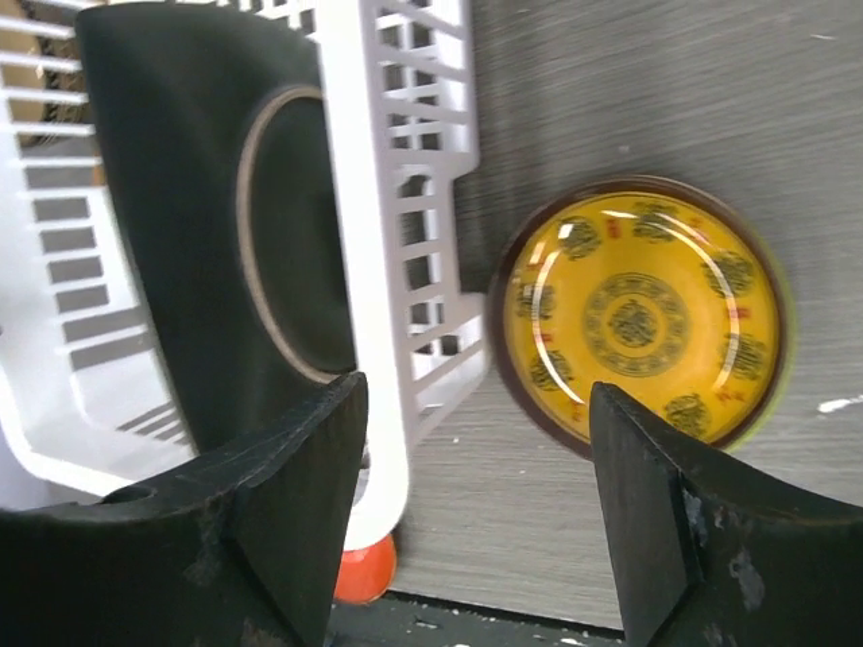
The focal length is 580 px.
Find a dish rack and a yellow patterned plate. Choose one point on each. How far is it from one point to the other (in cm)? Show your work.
Dish rack: at (91, 421), depth ≈ 39.5 cm
Yellow patterned plate: at (639, 289), depth ≈ 29.5 cm
Gap across the image ≈ 35.8 cm
Depth gap = 39.5 − 29.5 = 10.0 cm
Straight-line distance = √(gap across the image² + depth gap²) = √(35.8² + 10.0²) = 37.2 cm
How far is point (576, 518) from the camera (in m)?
0.364
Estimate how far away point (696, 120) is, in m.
0.280
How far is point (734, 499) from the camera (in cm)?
7.4
